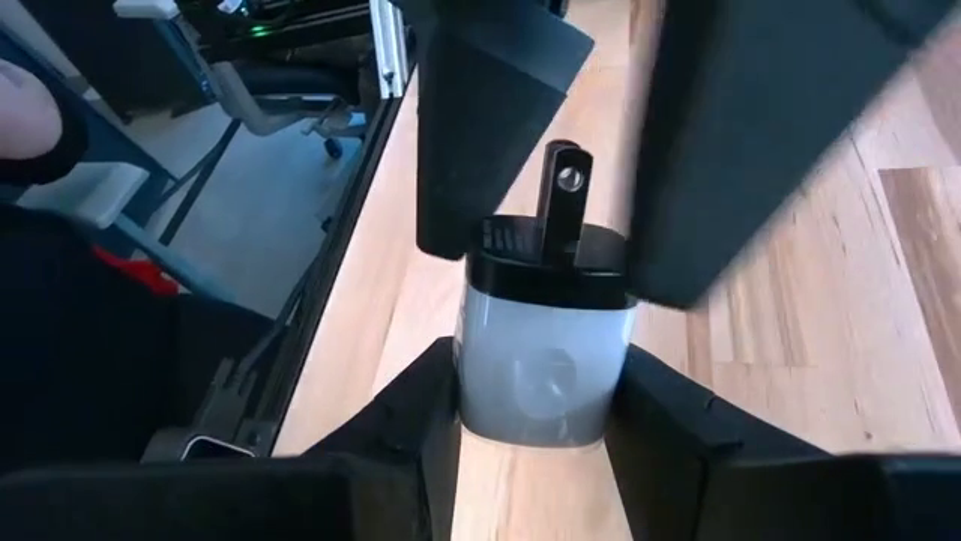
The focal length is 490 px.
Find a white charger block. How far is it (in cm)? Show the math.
Position in the image: (538, 353)
Edges: (455, 359), (616, 380)
Size in pixels = sqrt((616 - 455)**2 + (380 - 359)**2) = 162 px
Physical size ~ 2.8 cm
Distance = focal length * physical size / size in pixels = 490 * 2.8 / 162 = 8.5 cm
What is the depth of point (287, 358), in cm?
30.2
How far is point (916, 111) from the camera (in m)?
0.27
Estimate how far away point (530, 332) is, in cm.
7.8
